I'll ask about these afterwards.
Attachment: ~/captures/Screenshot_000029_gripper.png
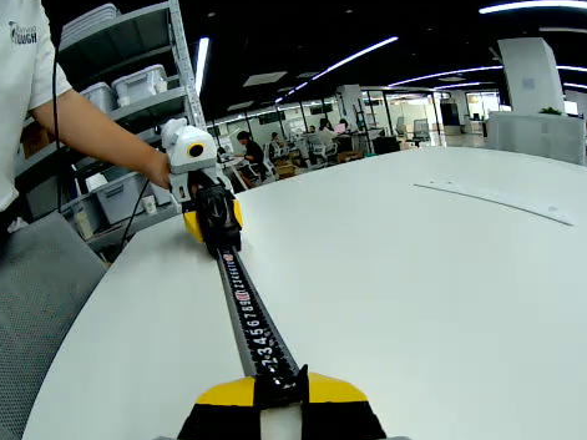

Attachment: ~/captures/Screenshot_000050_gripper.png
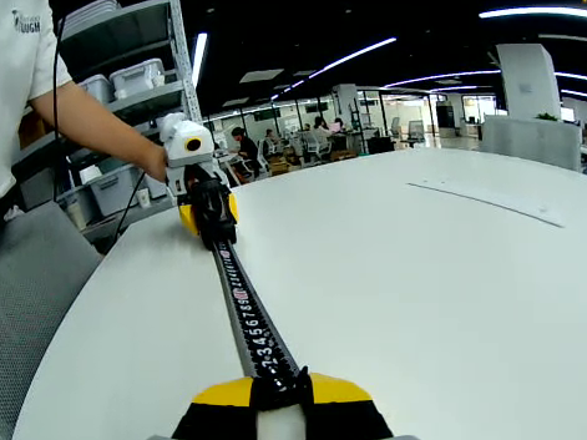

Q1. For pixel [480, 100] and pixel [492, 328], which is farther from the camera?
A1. pixel [480, 100]

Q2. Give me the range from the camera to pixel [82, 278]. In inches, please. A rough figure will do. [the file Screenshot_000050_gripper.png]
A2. ~13 inches

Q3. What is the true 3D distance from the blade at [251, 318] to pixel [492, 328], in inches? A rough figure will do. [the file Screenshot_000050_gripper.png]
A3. ~6 inches

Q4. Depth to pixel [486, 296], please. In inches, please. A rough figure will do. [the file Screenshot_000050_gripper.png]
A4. ~6 inches

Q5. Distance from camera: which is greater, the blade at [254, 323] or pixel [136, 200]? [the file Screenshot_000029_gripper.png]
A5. pixel [136, 200]

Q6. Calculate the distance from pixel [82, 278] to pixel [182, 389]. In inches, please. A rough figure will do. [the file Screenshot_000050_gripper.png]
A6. ~14 inches

